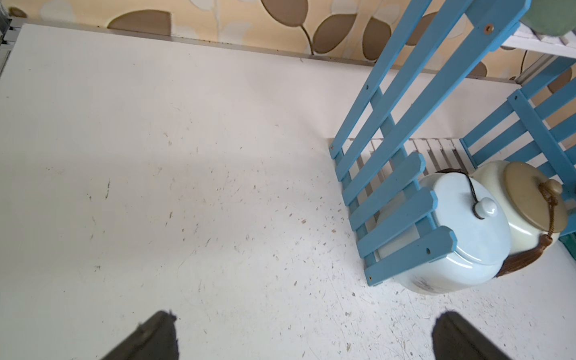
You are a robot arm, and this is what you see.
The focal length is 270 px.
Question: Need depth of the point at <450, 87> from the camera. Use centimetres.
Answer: 20.7 centimetres

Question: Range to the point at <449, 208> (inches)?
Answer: 10.5 inches

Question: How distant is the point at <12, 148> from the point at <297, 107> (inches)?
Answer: 14.5 inches

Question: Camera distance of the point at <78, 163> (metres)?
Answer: 0.342 metres

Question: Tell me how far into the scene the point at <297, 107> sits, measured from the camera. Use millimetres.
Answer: 468 millimetres

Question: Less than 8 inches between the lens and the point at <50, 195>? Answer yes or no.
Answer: no

